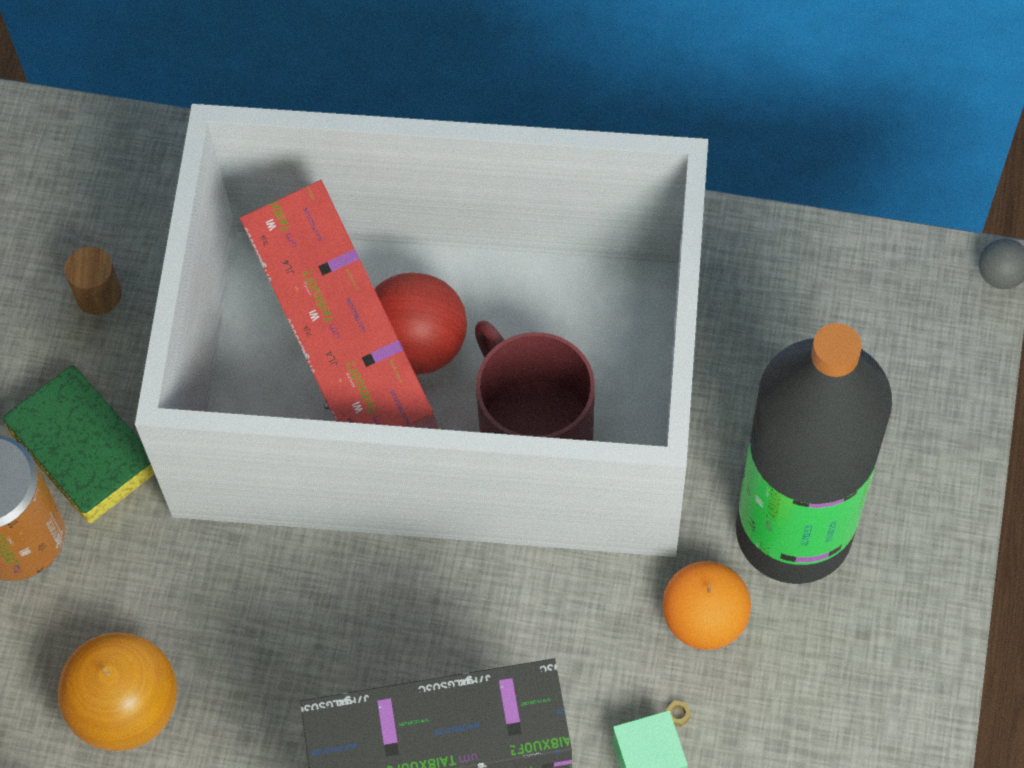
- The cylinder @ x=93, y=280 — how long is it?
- I'd say 0.06m.
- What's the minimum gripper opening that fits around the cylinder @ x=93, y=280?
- Somewhere near 0.04m.
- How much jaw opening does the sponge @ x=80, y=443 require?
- 0.07m or so.
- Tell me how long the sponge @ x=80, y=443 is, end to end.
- My estimate is 0.11m.
